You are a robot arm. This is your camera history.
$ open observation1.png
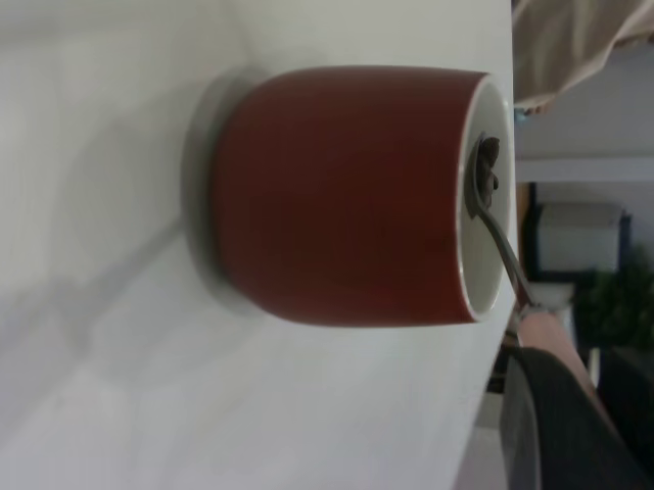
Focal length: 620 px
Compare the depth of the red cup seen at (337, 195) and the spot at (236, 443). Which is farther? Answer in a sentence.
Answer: That's the spot at (236, 443).
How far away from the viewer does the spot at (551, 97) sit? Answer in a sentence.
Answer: Its depth is about 921 millimetres.
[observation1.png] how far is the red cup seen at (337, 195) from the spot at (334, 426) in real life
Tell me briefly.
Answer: Estimated: 173 millimetres.
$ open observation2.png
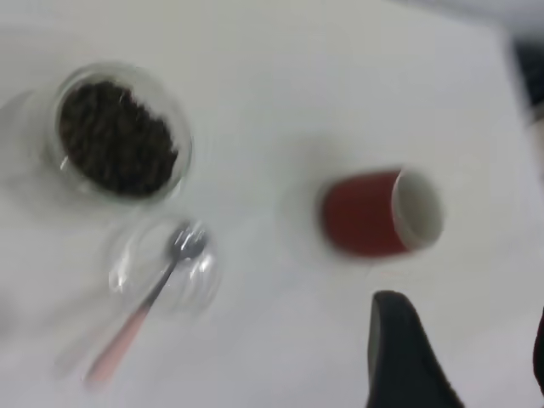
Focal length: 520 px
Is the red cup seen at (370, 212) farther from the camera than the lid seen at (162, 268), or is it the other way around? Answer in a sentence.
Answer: The red cup is deeper.
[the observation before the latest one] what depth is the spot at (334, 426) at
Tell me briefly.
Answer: About 319 millimetres.
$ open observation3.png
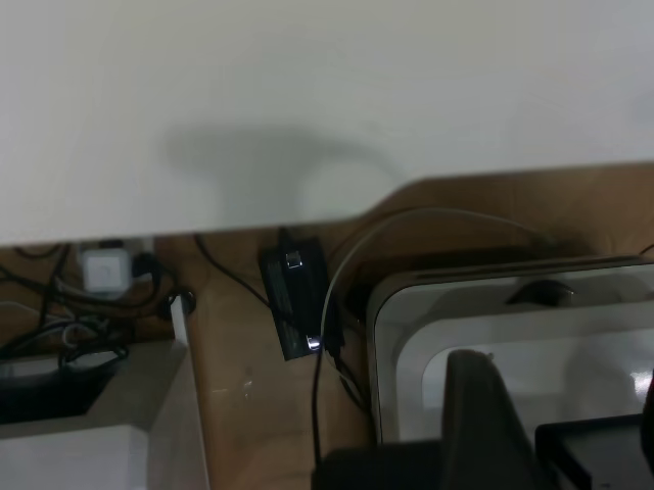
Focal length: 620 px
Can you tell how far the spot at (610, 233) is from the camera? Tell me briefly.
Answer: Somewhere near 1261 millimetres.
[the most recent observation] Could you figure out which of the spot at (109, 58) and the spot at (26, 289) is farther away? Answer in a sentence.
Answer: The spot at (26, 289) is more distant.
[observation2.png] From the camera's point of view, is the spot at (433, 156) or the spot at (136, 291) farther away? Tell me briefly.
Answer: Probably the spot at (433, 156).
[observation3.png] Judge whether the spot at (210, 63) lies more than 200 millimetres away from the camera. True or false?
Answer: True.
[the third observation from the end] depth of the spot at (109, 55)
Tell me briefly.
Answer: 178 millimetres, roughly.
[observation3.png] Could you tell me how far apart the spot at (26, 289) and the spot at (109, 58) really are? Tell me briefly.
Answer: Estimated: 887 millimetres.
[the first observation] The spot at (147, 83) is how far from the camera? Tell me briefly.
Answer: About 192 millimetres.
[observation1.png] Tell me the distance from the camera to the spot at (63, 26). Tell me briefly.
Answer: Roughly 164 millimetres.
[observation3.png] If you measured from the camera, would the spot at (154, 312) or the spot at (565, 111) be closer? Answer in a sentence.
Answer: The spot at (565, 111) is the nearer one.
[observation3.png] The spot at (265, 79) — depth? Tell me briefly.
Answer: About 399 millimetres from the camera.
